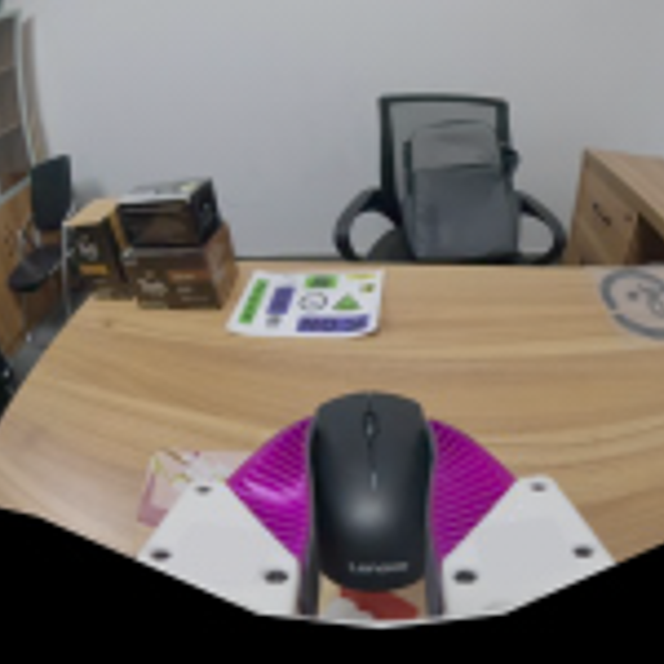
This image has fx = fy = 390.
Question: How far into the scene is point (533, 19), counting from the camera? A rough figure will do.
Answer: approximately 98 cm

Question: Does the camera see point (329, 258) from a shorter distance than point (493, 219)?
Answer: nope

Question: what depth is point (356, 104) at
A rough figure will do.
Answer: approximately 138 cm

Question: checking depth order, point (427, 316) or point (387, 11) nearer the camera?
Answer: point (427, 316)

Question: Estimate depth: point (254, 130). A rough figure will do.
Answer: approximately 151 cm

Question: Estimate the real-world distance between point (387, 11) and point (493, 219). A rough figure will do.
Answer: approximately 95 cm

